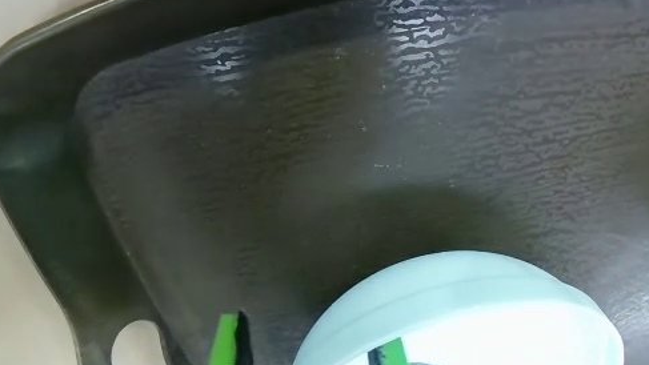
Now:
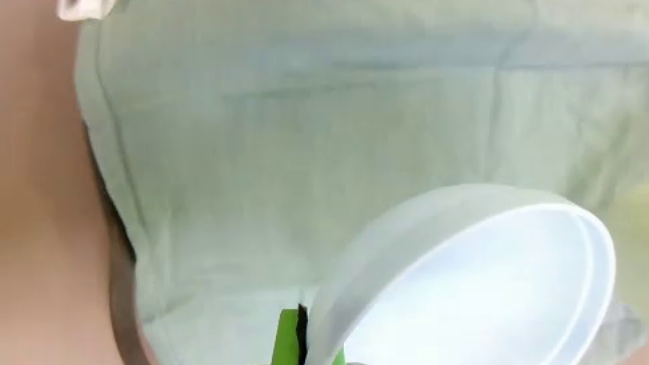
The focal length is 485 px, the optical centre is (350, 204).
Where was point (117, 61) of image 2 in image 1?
[1, 82]
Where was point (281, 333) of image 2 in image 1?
on the gripper
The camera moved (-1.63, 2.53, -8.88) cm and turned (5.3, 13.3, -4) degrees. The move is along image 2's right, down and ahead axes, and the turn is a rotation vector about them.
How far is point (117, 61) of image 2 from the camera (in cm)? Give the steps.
Same point in image 1: (1, 82)
Lens distortion: too large to triangulate
Depth by eye ~ 16.5 cm
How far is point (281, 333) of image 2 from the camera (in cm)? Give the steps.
Same point in image 1: it moves with the camera, so can't triangulate
Depth by eye ~ 13.3 cm
